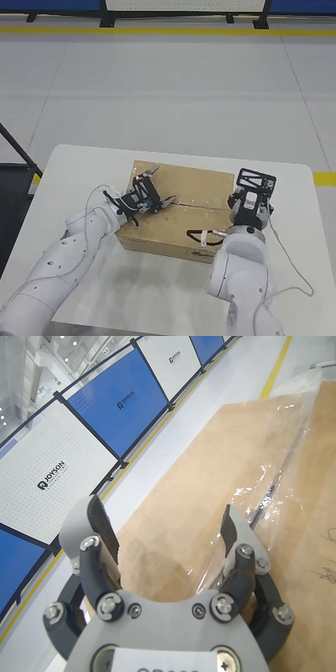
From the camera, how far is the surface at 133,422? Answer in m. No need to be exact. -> 2.2
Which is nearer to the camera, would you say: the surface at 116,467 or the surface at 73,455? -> surface at 73,455
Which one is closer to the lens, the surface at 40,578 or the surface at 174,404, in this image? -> surface at 40,578
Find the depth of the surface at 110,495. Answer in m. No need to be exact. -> 2.0
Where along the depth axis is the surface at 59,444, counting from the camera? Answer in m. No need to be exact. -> 1.7
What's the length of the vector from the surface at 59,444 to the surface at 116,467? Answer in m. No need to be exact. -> 0.7
